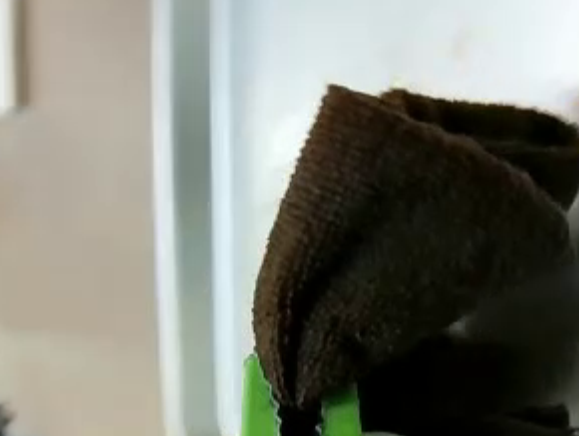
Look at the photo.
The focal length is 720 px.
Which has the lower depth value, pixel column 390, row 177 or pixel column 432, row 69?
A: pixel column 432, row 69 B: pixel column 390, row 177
B

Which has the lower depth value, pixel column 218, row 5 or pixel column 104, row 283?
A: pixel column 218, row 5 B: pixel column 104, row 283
A

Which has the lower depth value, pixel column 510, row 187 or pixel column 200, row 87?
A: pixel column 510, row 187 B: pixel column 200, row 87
A

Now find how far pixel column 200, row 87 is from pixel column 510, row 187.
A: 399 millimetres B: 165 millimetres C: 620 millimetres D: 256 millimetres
D

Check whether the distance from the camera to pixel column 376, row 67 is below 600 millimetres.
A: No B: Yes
B

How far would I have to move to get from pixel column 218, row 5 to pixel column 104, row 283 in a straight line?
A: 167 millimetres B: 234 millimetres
B

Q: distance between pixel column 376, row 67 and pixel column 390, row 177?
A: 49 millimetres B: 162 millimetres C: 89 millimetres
B

